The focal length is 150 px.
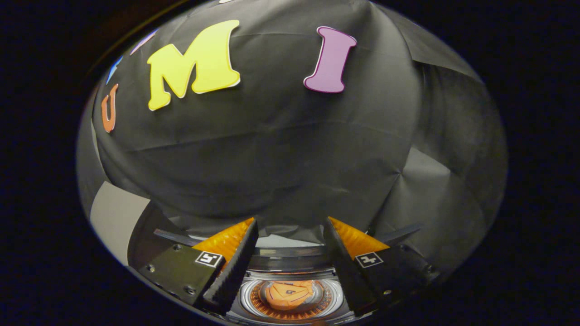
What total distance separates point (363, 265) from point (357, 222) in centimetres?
74.1

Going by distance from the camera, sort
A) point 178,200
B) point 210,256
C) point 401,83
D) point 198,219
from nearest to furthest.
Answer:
point 210,256 → point 401,83 → point 178,200 → point 198,219

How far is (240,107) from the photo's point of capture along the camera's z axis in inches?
14.84

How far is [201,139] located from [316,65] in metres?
0.448

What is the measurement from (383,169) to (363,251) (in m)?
0.537

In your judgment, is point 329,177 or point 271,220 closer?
point 329,177

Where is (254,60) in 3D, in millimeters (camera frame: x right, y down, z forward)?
(-107, -323, 279)

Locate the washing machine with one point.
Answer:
[290,260]

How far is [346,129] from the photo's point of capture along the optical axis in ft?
1.563

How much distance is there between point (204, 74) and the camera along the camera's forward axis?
26.1 cm

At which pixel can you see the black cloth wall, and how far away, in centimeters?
(272,149), 49.8 centimeters

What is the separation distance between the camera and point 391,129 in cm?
42.7

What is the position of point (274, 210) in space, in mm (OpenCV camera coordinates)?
(-106, 278, 739)

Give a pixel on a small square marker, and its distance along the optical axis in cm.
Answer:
(208,259), 5.8 cm

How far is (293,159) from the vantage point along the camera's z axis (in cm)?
54.1

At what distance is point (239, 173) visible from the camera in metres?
0.542

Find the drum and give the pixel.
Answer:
[247,296]

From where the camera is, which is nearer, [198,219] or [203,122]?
[203,122]

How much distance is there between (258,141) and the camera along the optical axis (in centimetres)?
46.7

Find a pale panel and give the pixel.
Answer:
[115, 217]

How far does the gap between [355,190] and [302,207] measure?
0.935 ft

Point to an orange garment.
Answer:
(290, 294)

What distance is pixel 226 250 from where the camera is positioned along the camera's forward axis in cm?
8.0
